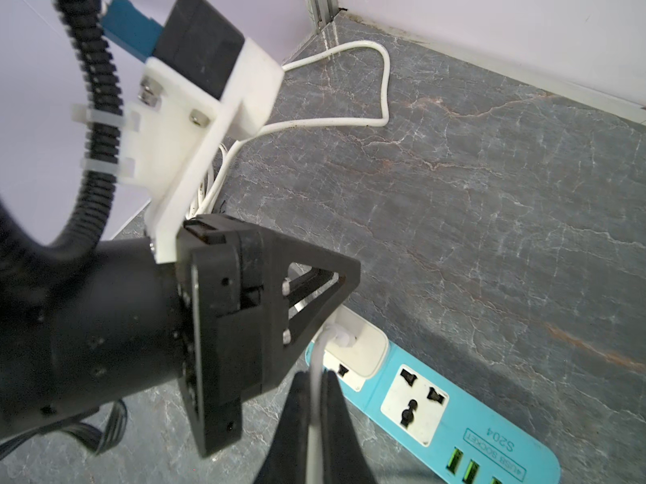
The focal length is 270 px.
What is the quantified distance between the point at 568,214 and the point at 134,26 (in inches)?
11.68

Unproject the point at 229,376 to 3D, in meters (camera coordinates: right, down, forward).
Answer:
(-0.029, 0.039, 0.084)

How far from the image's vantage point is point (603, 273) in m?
0.208

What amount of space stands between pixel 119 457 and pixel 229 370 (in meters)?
0.260

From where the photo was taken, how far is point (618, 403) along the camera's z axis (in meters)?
0.183

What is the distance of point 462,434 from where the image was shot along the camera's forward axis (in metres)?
0.174

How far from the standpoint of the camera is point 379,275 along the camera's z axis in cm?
24.2

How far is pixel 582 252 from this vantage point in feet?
0.708

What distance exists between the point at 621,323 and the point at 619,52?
23.8 centimetres

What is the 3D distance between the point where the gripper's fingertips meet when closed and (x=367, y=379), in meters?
0.108

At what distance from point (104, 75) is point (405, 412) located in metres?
0.221

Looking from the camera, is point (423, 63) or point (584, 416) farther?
point (423, 63)

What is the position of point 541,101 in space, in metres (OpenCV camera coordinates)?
(0.206, -0.124, 0.266)

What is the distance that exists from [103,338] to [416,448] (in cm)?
18.9

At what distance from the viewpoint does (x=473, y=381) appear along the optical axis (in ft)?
0.663

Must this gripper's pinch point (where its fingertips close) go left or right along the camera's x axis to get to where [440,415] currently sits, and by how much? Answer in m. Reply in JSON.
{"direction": "right", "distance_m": 0.079}

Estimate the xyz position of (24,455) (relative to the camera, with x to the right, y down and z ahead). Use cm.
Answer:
(-29.5, 19.6, 25.7)

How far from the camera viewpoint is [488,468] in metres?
0.167

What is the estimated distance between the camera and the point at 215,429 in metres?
0.084

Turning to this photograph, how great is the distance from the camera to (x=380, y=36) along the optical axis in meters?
0.347

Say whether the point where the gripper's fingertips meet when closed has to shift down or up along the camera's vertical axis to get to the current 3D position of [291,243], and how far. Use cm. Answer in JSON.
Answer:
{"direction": "up", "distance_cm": 4.8}

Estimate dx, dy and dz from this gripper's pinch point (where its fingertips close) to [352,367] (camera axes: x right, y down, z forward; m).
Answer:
(0.024, 0.031, 0.093)

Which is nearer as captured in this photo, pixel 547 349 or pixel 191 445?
pixel 547 349

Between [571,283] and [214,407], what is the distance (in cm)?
25.1

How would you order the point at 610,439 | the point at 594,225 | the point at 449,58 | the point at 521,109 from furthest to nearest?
the point at 449,58 > the point at 521,109 > the point at 594,225 > the point at 610,439

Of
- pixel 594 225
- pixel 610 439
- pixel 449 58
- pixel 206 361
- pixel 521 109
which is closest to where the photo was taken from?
pixel 206 361

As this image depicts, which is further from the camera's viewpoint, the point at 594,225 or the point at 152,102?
the point at 594,225
